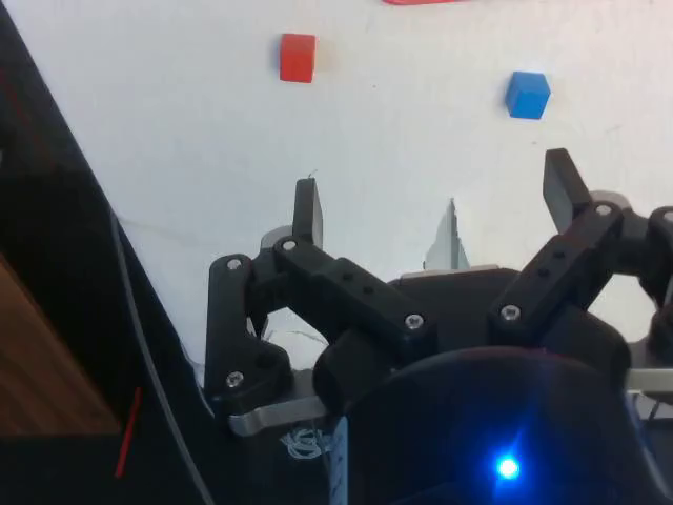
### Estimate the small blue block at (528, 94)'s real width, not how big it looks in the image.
4.3cm

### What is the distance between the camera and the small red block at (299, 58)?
54.8cm

